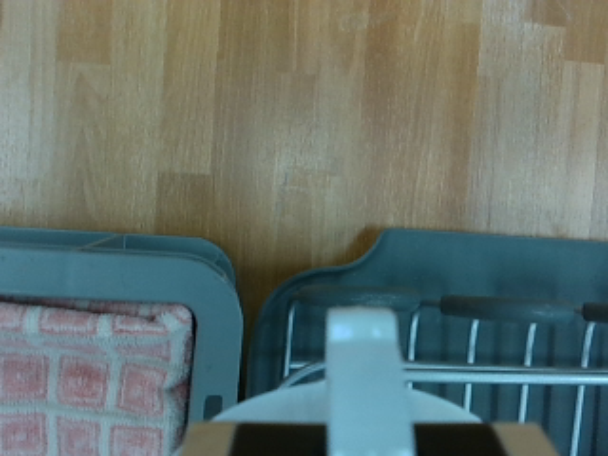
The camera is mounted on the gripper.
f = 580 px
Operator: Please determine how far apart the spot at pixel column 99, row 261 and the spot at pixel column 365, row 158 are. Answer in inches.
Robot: about 6.9 inches
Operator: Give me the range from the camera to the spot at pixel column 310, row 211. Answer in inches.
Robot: about 12.7 inches
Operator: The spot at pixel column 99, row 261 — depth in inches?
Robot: about 7.6 inches
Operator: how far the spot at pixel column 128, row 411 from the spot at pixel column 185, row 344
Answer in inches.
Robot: about 1.3 inches
